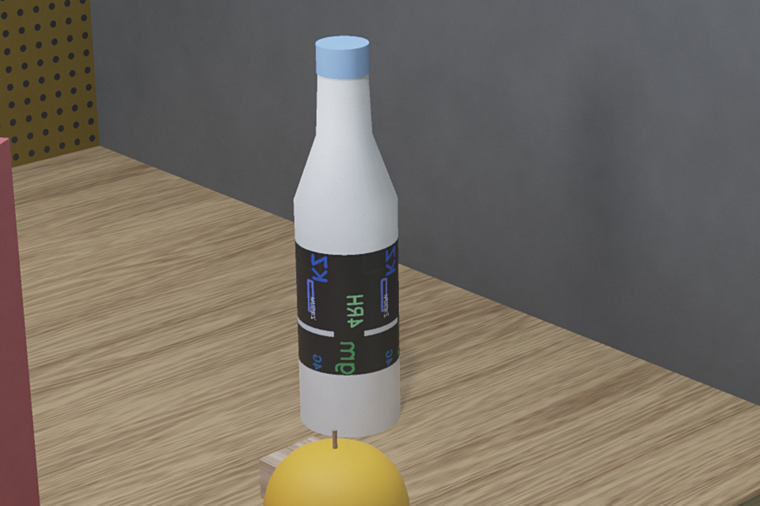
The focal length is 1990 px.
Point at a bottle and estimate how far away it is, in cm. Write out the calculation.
Pixel: (347, 258)
Opposite edges: (294, 238), (397, 235)
Size in the image = √((397 − 294)² + (238 − 235)²) = 103 px
Real size ≈ 5.9 cm
Depth = focal length × real size / size in the image = 1990 × 5.9 / 103 = 114.0 cm
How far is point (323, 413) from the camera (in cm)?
116.9
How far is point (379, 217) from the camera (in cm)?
112.9
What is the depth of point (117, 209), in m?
1.553
